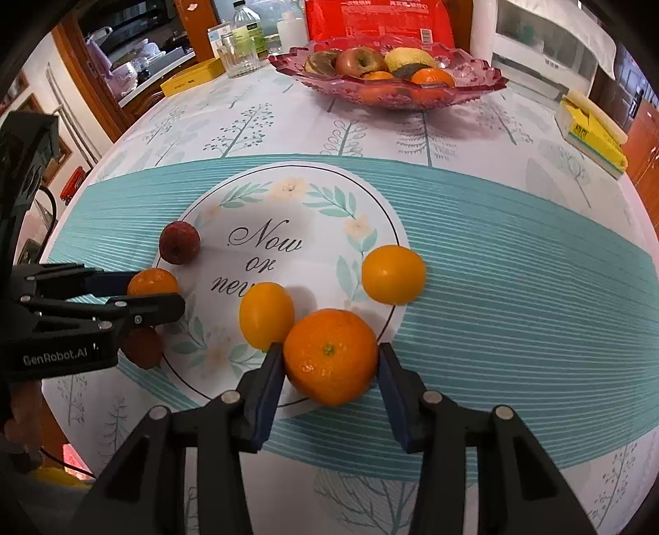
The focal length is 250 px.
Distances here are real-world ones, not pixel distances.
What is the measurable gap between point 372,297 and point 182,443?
112mm

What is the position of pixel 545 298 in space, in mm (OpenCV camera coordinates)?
(153, 11, 130)

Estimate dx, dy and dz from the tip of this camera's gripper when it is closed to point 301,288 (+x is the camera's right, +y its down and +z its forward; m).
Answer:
(-0.019, -0.033, 0.025)

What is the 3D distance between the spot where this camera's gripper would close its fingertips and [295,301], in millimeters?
41

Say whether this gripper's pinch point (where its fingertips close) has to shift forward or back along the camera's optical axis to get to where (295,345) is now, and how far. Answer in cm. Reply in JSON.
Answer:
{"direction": "back", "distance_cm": 2.1}

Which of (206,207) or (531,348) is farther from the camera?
(206,207)

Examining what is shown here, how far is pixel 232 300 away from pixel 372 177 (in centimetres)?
14.2

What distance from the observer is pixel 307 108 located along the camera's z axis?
0.835ft

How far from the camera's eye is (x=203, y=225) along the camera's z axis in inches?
7.44

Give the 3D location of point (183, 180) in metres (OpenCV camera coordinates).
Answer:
(-0.160, -0.113, 0.224)

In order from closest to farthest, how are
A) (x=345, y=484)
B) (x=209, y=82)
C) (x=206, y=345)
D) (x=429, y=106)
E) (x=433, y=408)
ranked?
(x=433, y=408)
(x=345, y=484)
(x=206, y=345)
(x=429, y=106)
(x=209, y=82)

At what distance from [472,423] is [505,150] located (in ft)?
0.90

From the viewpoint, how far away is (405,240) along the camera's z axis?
0.528ft

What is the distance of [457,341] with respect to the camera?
130 millimetres

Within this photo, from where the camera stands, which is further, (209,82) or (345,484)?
(209,82)

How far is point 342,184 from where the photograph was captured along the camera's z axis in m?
0.19

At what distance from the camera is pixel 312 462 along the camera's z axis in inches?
4.39

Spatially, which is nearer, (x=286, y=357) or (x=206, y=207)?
(x=286, y=357)

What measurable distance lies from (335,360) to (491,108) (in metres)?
0.39

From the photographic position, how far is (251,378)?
0.09 metres

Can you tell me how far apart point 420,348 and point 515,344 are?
0.216 feet

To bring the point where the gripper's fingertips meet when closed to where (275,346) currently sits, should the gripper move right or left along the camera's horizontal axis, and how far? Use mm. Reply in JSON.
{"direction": "left", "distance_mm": 27}

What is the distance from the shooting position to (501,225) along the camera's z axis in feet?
0.52

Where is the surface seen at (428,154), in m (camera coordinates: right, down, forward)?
(0.090, -0.118, 0.197)

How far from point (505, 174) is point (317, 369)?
23.6 centimetres

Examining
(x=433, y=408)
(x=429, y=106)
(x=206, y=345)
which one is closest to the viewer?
(x=433, y=408)

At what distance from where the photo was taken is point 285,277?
0.16m
